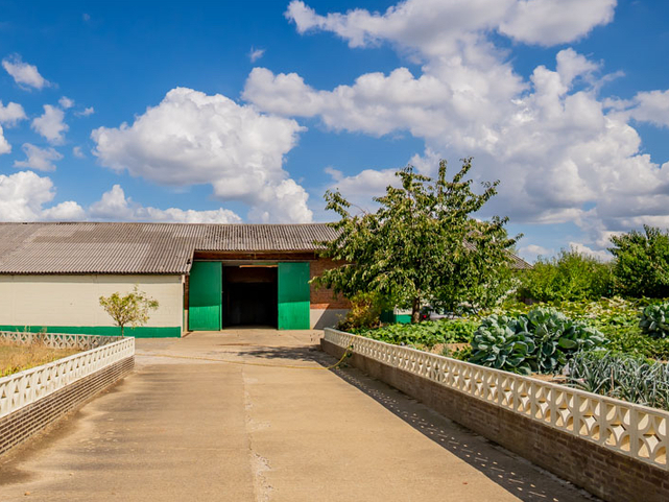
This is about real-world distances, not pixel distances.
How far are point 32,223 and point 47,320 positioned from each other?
11089 mm

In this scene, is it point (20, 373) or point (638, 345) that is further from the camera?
point (638, 345)

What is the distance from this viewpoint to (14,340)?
20.9m

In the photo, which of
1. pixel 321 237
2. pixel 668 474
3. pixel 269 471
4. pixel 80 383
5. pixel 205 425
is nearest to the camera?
pixel 668 474

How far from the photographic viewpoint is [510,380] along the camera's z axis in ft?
28.4

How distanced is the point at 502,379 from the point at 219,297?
24.3 metres

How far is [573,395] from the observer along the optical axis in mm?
7104

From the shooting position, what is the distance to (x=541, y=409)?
25.6ft

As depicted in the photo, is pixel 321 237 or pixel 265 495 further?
pixel 321 237

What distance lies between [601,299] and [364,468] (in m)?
22.5

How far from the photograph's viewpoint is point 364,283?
1896cm

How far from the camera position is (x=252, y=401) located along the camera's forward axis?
11787 mm

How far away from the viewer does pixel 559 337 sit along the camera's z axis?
1185cm

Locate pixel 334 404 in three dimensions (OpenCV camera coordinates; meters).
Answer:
(-0.06, 2.93, 11.66)

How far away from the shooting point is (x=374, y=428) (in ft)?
31.2

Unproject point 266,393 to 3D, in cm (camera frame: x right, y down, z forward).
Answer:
(-148, 305, 1280)

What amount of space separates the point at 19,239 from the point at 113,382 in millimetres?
21899

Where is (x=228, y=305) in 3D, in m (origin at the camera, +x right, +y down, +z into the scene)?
(-7.24, 3.71, 40.36)

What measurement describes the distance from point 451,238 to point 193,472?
12.9 m

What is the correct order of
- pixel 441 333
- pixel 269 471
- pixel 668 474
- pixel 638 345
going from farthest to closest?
pixel 441 333, pixel 638 345, pixel 269 471, pixel 668 474

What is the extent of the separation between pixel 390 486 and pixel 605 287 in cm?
2828

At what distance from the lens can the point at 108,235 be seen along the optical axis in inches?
1328

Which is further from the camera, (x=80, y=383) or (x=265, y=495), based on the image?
(x=80, y=383)
